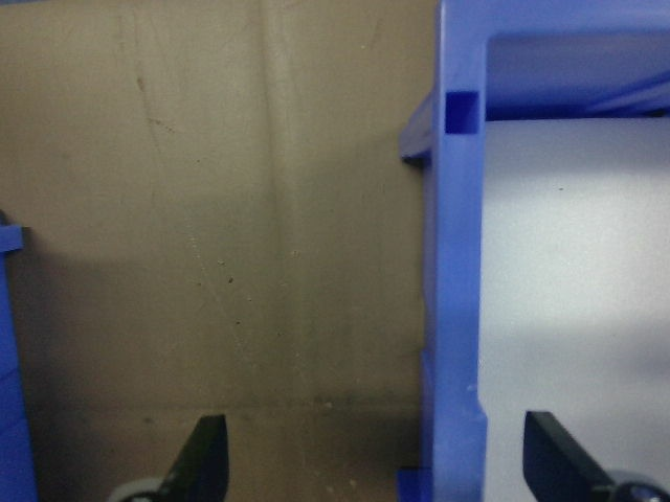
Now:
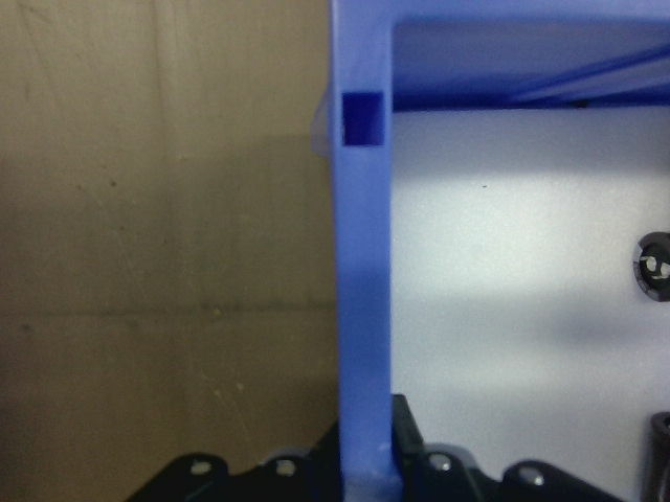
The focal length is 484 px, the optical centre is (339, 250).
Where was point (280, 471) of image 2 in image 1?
on the gripper
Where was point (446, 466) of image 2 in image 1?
on the gripper
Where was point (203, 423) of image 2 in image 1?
out of view
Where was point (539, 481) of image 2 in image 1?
on the gripper
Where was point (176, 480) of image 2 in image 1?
on the gripper
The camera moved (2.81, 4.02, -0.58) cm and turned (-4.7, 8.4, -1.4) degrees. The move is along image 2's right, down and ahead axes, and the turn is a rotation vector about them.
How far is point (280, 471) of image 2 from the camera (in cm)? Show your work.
Same point in image 1: it moves with the camera, so can't triangulate
Depth: about 11.4 cm
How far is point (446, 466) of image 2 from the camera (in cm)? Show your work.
Same point in image 1: it moves with the camera, so can't triangulate
Depth: about 11.9 cm
